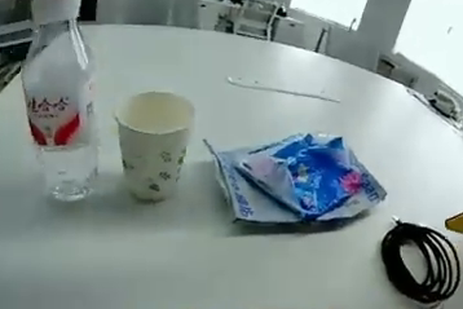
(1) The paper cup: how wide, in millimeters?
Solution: Roughly 51 millimetres.
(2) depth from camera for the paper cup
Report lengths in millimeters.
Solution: Roughly 234 millimetres.
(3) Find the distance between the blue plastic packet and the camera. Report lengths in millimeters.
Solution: Roughly 293 millimetres.
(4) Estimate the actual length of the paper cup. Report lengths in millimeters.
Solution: Roughly 98 millimetres.
